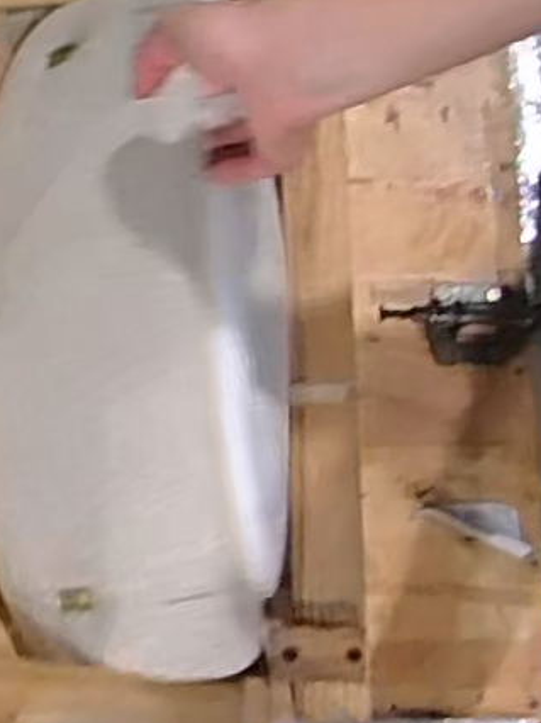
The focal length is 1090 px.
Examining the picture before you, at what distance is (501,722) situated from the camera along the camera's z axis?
0.719 metres

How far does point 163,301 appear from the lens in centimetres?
62.0

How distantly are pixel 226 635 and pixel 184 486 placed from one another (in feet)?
0.277

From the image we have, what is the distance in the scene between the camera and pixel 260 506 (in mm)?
641

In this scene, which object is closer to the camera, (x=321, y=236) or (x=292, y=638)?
(x=292, y=638)

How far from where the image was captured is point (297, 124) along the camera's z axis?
519 millimetres

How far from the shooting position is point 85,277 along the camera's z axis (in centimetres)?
63.6

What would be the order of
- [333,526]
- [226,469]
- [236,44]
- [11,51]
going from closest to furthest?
[236,44], [226,469], [333,526], [11,51]

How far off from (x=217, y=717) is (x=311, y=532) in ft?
0.406

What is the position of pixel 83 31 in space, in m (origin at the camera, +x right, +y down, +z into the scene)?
(-0.126, -0.222, 0.719)

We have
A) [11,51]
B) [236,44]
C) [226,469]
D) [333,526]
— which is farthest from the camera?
[11,51]

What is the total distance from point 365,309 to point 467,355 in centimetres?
7.8

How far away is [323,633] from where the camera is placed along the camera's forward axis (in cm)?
67.1

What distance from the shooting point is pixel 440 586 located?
73.1cm

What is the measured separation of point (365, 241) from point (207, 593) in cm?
29.2

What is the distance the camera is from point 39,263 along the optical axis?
26.02 inches

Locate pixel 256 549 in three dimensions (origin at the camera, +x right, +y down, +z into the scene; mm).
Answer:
(-8, 106, 626)

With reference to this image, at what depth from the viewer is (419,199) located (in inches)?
30.83

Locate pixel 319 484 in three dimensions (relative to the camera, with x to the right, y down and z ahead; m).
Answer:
(0.031, 0.078, 0.707)

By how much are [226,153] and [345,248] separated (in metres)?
0.138

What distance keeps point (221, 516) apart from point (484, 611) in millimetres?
214

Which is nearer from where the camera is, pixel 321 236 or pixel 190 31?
pixel 190 31

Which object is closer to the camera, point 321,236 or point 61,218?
point 61,218
